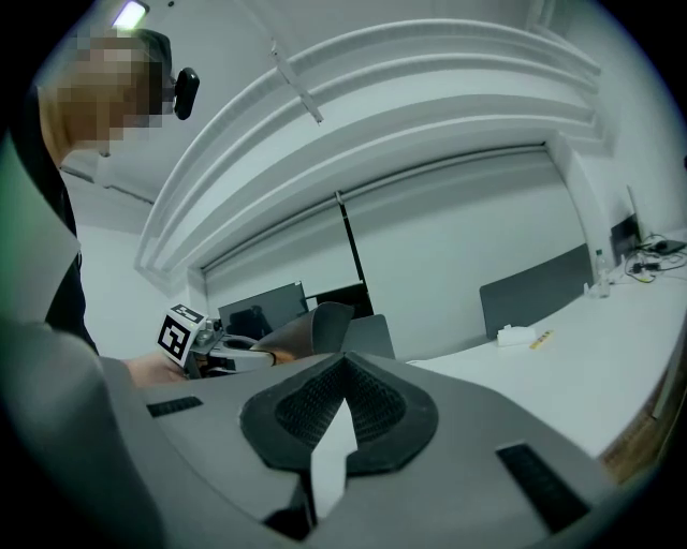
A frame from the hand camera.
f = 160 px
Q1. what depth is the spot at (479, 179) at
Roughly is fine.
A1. 78 cm

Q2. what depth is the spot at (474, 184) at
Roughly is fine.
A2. 79 cm

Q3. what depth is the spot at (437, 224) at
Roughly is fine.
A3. 86 cm

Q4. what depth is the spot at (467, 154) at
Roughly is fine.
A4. 78 cm

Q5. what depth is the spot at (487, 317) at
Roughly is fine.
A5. 53 cm

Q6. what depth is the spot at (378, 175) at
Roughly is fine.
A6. 94 cm

